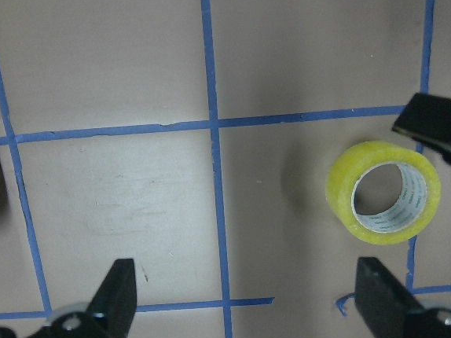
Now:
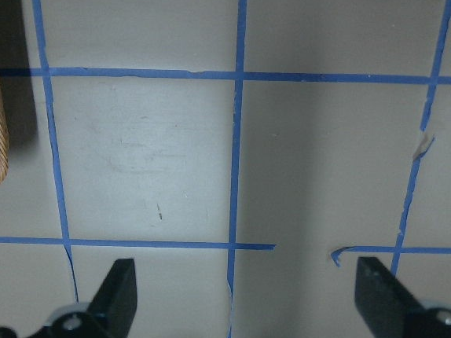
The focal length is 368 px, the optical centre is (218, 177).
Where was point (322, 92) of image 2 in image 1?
[304, 132]
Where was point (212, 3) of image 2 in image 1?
[177, 53]
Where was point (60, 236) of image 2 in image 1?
[42, 309]
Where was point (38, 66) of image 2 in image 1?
[4, 135]
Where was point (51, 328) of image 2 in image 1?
on the gripper
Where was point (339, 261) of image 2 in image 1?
[345, 310]
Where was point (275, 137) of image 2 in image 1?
[259, 183]
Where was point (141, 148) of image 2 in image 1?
[119, 209]
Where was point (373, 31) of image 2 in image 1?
[350, 65]
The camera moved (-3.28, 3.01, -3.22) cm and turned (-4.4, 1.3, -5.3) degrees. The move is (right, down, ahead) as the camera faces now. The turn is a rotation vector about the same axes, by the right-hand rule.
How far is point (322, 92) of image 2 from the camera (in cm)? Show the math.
Match in image 1: (304, 132)
Lens distortion: small
With the camera's turn undone = (304, 132) rotated by (4.4, -1.3, 5.3) degrees = (301, 111)
Parallax in x = 301 - 322 = -21 px
Pixels from centre = 301 - 218 = 83 px
Depth = (focal length * move right - pixels from centre * move ahead) / parallax = (368 * (-3.28) - 83 * (-3.22)) / (-21) = (-1207.04 - (-267.26)) / (-21) = -939.78 / (-21) = 44.8 cm
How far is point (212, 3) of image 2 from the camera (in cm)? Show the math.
Match in image 1: (177, 53)
Lens distortion: small
With the camera's turn undone = (177, 53) rotated by (4.4, -1.3, 5.3) degrees = (181, 17)
Parallax in x = 181 - 212 = -31 px
Pixels from centre = 181 - 218 = -37 px
Depth = (focal length * move right - pixels from centre * move ahead) / parallax = (368 * (-3.28) - (-37) * (-3.22)) / (-31) = (-1207.04 - 119.14) / (-31) = -1326.18 / (-31) = 42.8 cm
